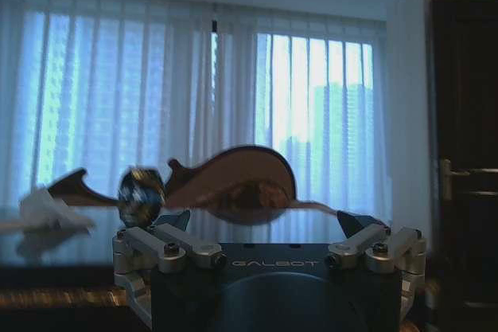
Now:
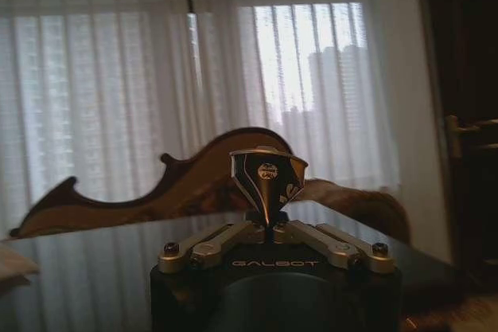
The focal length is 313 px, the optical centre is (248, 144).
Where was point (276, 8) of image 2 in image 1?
[293, 39]
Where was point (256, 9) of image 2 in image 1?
[275, 37]
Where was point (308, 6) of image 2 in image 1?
[323, 42]
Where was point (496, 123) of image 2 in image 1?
[486, 172]
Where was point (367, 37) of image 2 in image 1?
[374, 78]
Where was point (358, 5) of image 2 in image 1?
[369, 47]
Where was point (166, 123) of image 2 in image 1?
[176, 132]
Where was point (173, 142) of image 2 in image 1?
[180, 151]
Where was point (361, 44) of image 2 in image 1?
[368, 84]
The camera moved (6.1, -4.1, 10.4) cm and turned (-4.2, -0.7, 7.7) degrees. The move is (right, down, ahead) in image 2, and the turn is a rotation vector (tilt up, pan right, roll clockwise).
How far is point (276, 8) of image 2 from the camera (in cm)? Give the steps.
In image 1: (293, 39)
Lens distortion: small
Without the rotation = (293, 39) rotated by (4.2, 0.7, -7.7) degrees = (282, 7)
Parallax in x = 282 - 276 = 6 px, too small to triangulate
Estimated depth: about 266.0 cm
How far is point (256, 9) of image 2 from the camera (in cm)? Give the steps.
In image 1: (275, 37)
Lens distortion: small
Without the rotation = (275, 37) rotated by (4.2, 0.7, -7.7) degrees = (263, 8)
Parallax in x = 263 - 256 = 7 px, too small to triangulate
Estimated depth: about 263.9 cm
